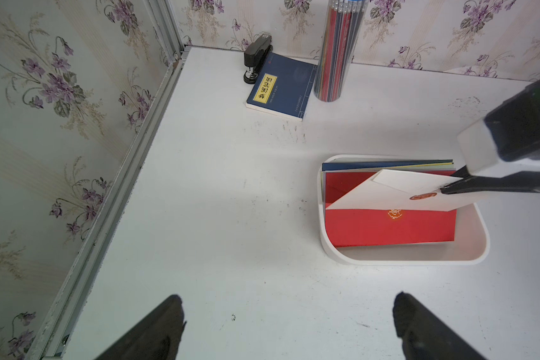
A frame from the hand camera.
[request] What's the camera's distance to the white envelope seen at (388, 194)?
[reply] ~262 mm
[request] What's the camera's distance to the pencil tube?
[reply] ~403 mm
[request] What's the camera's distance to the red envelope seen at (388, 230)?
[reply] ~326 mm
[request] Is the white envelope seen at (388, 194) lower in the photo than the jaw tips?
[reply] no
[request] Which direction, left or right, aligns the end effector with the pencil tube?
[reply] right
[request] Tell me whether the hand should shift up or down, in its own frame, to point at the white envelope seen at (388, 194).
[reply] down
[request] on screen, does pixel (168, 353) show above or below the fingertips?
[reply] below
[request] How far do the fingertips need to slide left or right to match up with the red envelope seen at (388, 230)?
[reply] right by 145 mm
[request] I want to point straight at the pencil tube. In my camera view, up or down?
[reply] up
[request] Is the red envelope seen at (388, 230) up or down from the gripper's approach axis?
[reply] down
